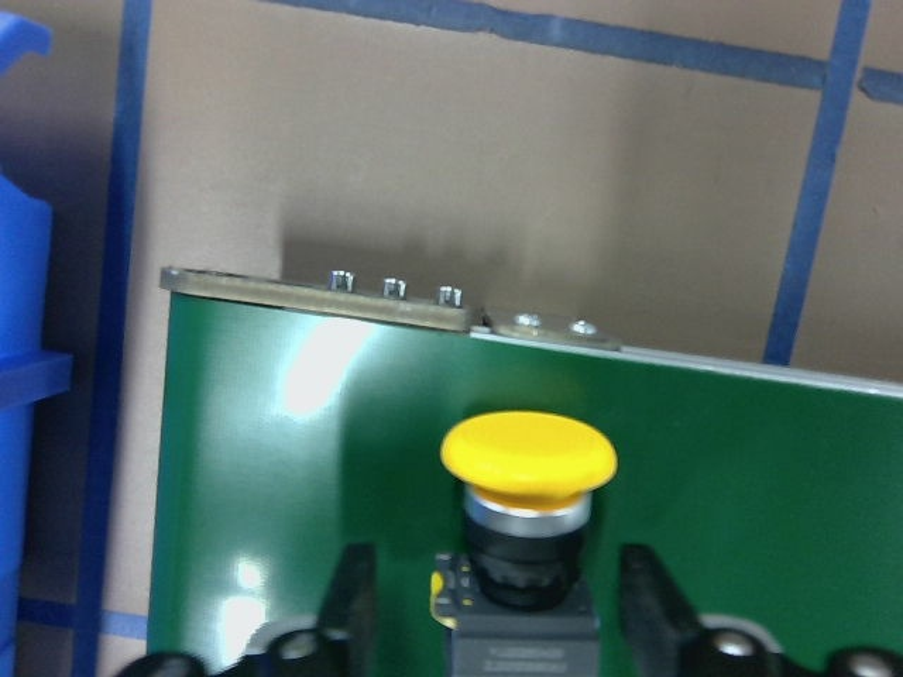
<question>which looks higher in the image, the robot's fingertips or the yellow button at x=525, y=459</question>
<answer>the yellow button at x=525, y=459</answer>
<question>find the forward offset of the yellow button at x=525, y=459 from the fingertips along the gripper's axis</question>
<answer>7 millimeters</answer>
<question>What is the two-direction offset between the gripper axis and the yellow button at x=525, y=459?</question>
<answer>right by 5 millimeters, then up by 27 millimeters</answer>
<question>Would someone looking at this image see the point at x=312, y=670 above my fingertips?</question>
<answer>no</answer>
